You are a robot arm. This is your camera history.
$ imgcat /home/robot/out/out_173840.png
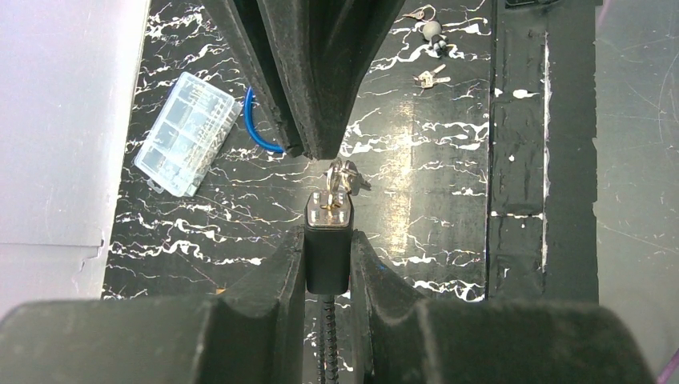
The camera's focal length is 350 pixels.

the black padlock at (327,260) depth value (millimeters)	127
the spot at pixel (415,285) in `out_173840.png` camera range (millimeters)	475
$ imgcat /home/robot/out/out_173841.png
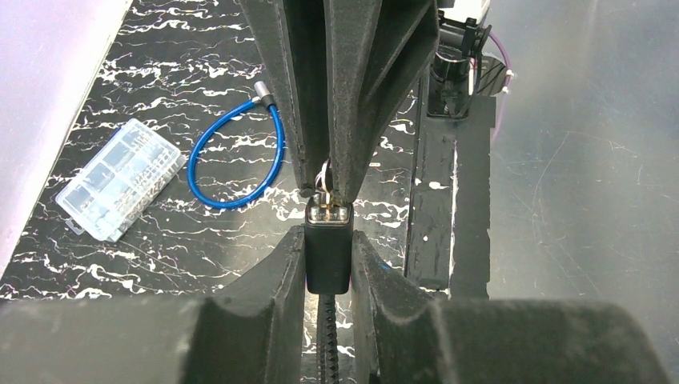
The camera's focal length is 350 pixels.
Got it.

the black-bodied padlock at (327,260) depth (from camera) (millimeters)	129
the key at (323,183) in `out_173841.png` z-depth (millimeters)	135
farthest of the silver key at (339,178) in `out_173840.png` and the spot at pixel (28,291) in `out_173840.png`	spot at pixel (28,291) in `out_173840.png`
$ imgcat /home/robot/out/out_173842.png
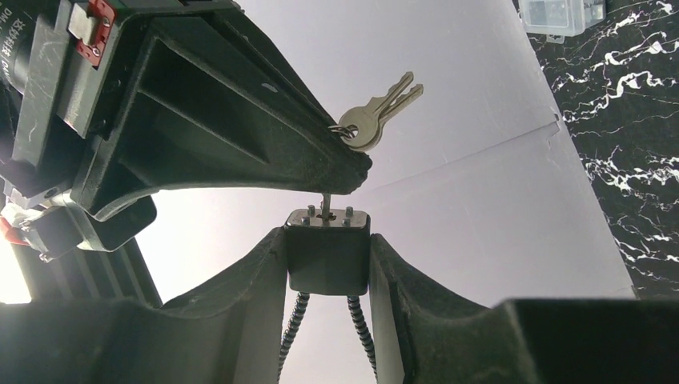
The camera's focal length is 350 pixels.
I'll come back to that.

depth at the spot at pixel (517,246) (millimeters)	710
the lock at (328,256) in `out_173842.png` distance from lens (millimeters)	133
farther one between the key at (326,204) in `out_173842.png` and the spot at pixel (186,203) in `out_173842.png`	spot at pixel (186,203) in `out_173842.png`
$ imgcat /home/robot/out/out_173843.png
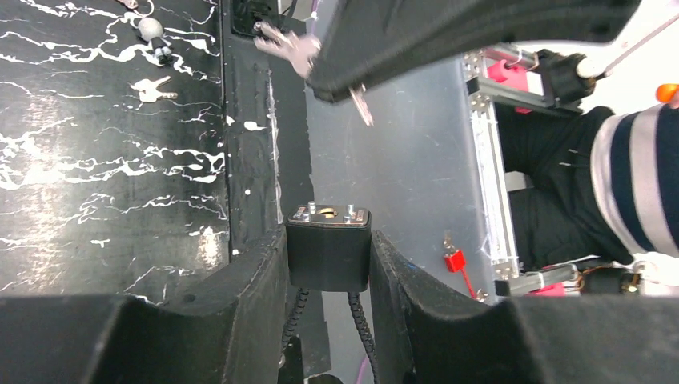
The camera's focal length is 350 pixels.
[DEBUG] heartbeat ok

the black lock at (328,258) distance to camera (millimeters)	133
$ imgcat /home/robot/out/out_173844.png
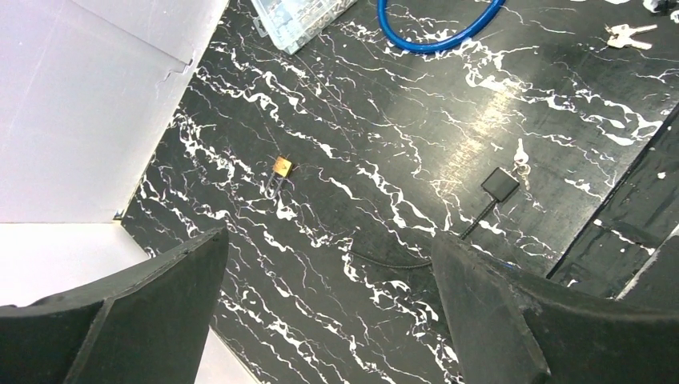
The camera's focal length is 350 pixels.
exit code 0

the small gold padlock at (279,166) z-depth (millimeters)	576
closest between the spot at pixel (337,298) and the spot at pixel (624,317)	spot at pixel (624,317)
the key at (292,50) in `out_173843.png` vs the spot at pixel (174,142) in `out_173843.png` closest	key at (292,50) in `out_173843.png`
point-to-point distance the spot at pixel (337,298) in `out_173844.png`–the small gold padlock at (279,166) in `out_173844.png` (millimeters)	231
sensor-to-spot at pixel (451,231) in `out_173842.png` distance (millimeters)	726
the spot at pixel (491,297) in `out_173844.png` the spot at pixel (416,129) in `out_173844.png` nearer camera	spot at pixel (491,297) in `out_173844.png`
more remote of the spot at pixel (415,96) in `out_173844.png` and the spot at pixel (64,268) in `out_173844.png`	spot at pixel (64,268) in `out_173844.png`
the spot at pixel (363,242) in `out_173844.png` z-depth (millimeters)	512
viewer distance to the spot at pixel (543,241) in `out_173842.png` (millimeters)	703
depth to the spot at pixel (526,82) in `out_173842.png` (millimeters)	691
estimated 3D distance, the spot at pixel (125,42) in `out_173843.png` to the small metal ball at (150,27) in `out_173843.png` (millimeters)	33
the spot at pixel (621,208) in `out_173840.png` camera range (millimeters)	405
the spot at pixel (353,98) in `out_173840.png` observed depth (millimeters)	112
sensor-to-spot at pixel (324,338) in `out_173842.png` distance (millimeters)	742
